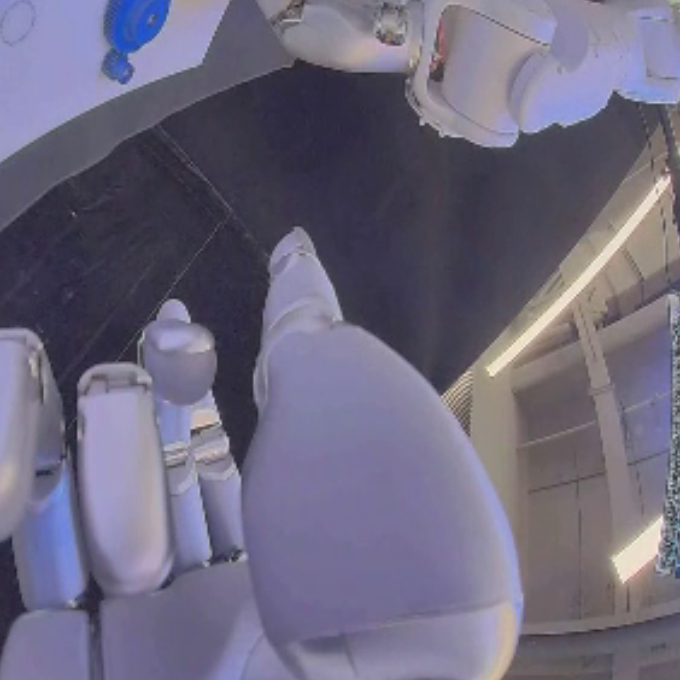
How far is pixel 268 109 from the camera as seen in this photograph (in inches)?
32.31

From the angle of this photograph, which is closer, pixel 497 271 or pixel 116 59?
pixel 116 59

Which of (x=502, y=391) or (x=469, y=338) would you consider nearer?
(x=469, y=338)

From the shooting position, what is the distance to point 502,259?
43.77 inches

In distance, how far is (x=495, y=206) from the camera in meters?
1.027

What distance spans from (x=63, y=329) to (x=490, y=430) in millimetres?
2421

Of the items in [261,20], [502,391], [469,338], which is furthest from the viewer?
[502,391]

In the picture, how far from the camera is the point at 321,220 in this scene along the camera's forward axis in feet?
3.232

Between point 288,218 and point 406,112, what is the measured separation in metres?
0.438

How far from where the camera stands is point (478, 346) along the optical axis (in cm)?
126.6

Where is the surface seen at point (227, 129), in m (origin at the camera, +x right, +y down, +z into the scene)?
(-0.296, -0.487, 0.818)

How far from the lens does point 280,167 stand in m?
0.896

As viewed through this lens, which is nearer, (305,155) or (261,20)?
(261,20)

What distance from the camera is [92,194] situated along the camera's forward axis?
0.644 m

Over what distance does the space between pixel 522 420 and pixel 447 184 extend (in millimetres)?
2348

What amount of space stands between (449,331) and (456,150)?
52.2cm

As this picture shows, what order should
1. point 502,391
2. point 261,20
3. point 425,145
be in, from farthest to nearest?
point 502,391 → point 425,145 → point 261,20

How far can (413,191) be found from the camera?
0.984 meters

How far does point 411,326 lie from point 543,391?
2.226m

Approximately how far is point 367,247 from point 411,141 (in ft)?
0.979

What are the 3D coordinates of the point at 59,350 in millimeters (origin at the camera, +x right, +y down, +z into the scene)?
(-642, 11, 565)

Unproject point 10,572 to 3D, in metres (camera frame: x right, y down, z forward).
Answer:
(-0.653, 0.387, 0.362)

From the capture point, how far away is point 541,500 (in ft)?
7.799
